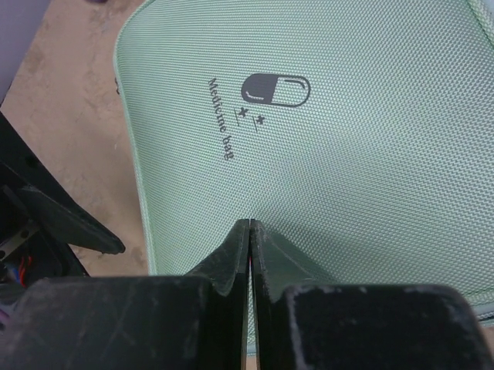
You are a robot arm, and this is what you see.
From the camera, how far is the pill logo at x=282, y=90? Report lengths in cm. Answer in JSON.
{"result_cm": 16.0}
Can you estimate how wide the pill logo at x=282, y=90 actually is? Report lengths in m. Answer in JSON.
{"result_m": 0.017}
